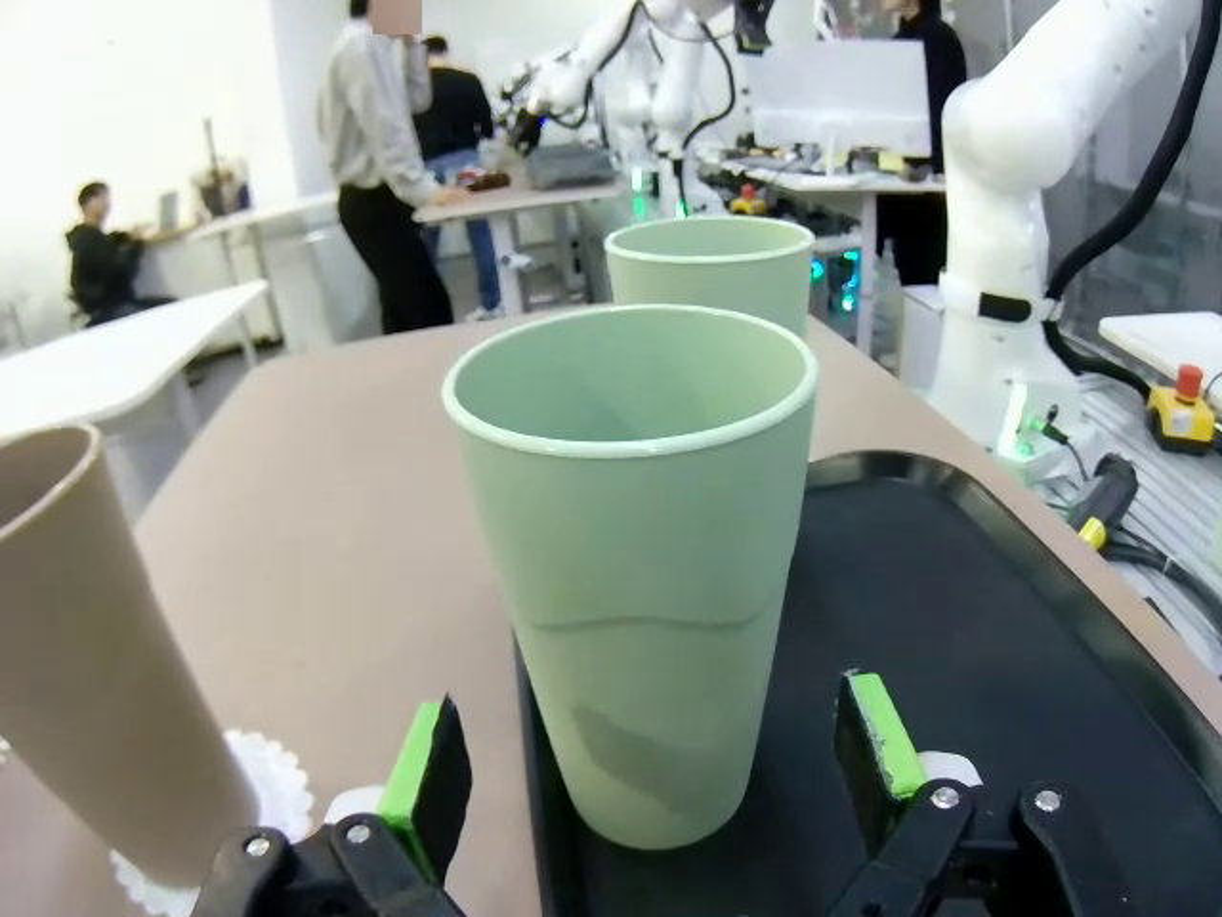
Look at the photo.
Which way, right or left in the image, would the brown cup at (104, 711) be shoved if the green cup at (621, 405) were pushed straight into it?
Left
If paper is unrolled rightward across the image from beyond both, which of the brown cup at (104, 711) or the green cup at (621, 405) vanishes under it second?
The green cup
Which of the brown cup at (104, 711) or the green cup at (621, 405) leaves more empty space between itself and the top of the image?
The brown cup
